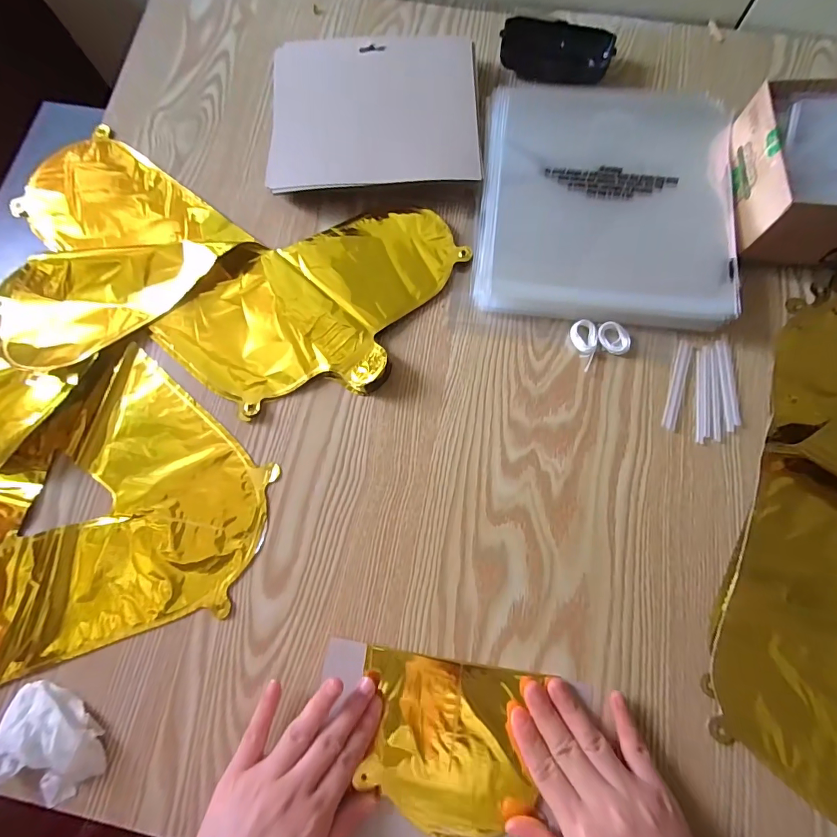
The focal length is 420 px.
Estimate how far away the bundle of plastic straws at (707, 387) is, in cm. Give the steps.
Edge pixels: (701, 344), (701, 444)
True size ≈ 8.2 cm
Apparent size = 444 - 344 = 100 px
Depth = focal length × true size / apparent size = 420 × 8.2 / 100 = 34.4 cm
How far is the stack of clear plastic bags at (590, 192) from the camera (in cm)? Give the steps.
Edge pixels: (479, 210), (733, 210)
True size ≈ 23.0 cm
Apparent size = 733 - 479 = 254 px
Depth = focal length × true size / apparent size = 420 × 23.0 / 254 = 38.0 cm
